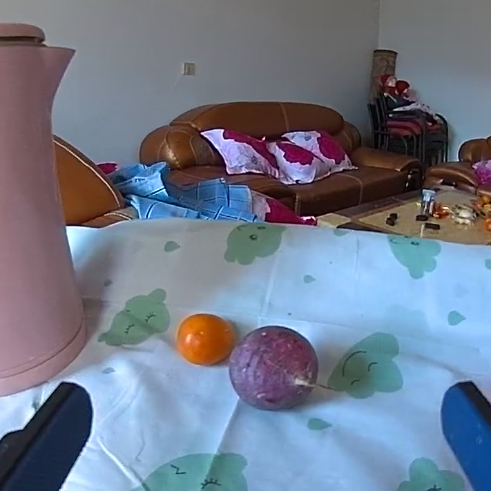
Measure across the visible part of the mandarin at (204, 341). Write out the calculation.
Actual span ≈ 3.5 cm
Opposite edges: (199, 364), (212, 315)
Span in the image = √((212 - 199)² + (364 - 315)²) = 51 px
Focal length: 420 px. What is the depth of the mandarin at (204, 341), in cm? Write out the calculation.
Depth = focal length × actual span / span in the image = 420 × 3.5 / 51 = 28.8 cm
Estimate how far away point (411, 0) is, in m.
3.75
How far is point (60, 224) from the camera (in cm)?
26.9
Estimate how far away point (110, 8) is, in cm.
211.2
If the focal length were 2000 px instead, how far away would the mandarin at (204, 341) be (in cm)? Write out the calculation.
Depth = focal length × actual span / span in the image = 2000 × 3.5 / 51 = 137.3 cm
